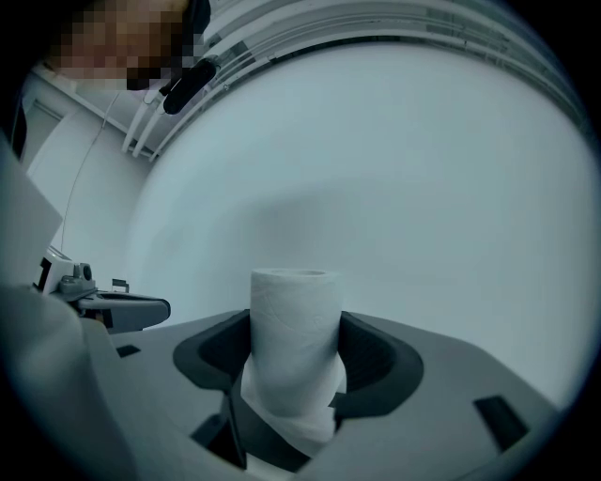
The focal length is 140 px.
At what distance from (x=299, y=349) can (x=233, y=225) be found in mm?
209

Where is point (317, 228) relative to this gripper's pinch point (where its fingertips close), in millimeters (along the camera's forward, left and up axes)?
(67, -28, 67)

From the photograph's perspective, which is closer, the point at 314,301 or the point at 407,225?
the point at 314,301

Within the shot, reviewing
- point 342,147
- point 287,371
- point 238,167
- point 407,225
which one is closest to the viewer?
point 287,371

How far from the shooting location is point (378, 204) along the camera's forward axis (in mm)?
154

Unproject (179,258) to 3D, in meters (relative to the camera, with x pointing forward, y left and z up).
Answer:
(0.268, 0.277, -0.043)

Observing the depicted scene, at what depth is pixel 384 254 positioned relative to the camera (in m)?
0.140

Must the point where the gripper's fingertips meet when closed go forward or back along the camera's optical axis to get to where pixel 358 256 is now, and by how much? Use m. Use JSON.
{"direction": "forward", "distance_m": 0.043}

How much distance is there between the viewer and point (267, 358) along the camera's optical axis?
0.280ft

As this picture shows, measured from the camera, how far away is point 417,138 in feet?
0.498

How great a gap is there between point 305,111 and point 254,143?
0.125m

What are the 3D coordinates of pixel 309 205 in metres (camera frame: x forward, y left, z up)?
(0.186, -0.012, 0.047)

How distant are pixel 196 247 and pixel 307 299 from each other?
27.8 cm

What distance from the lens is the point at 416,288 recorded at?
0.390 feet

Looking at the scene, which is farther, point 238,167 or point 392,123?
point 238,167

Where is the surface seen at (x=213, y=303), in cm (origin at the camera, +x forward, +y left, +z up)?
(20.8, 14.8, -10.8)

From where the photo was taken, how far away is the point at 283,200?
7.97 inches

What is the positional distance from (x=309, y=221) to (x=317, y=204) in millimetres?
25

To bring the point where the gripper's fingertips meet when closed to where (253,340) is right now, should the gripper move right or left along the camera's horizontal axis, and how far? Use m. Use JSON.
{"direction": "left", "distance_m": 0.029}

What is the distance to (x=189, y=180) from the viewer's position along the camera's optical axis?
1.048 ft

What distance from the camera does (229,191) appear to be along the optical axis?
24.8 centimetres

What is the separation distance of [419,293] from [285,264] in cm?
15.6

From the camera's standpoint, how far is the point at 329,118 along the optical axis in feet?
0.685

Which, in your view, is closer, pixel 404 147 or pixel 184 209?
pixel 404 147

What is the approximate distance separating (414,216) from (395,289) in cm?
8.5

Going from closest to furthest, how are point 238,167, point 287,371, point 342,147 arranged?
point 287,371, point 342,147, point 238,167

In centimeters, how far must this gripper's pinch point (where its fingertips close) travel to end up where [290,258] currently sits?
7.6
